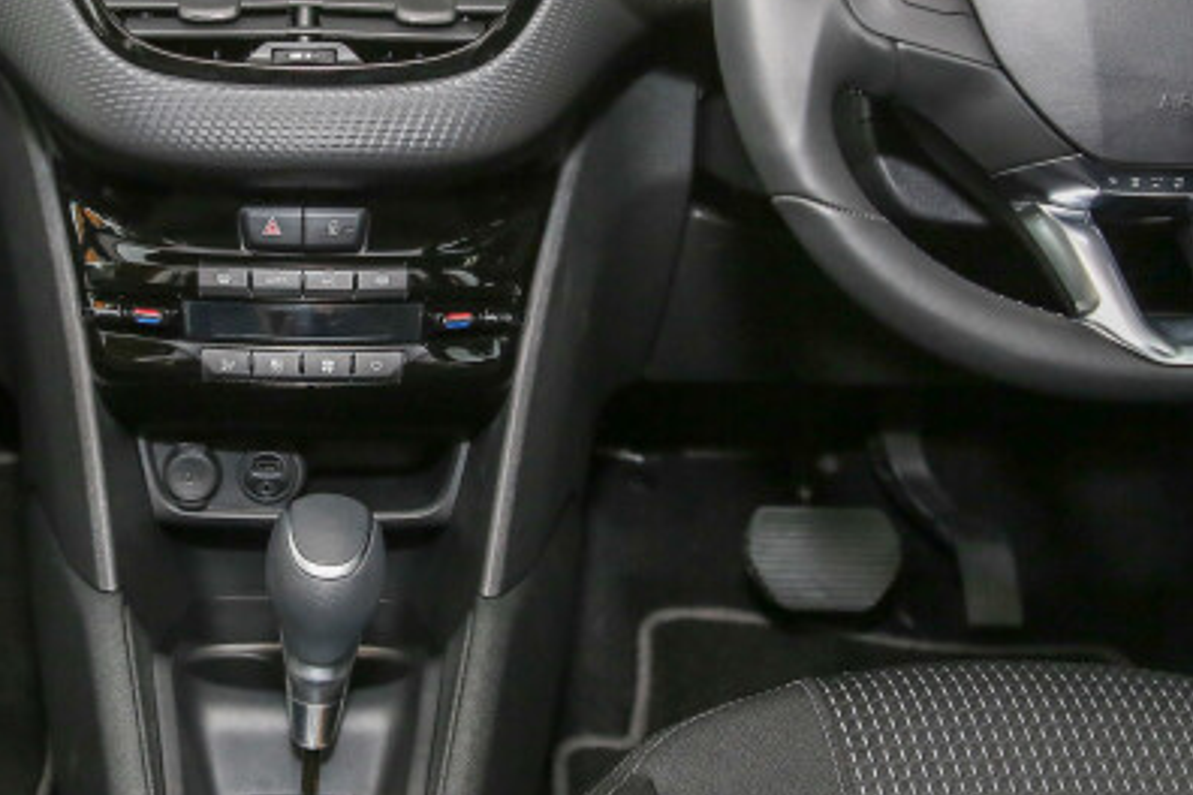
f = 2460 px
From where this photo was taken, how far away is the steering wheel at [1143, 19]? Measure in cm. approximately 98.5 centimetres
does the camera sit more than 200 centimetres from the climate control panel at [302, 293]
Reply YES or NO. NO
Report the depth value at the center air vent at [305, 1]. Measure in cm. approximately 120.9 centimetres
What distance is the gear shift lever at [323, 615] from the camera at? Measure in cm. approximately 114.3 centimetres
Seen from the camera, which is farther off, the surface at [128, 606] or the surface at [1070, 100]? the surface at [128, 606]
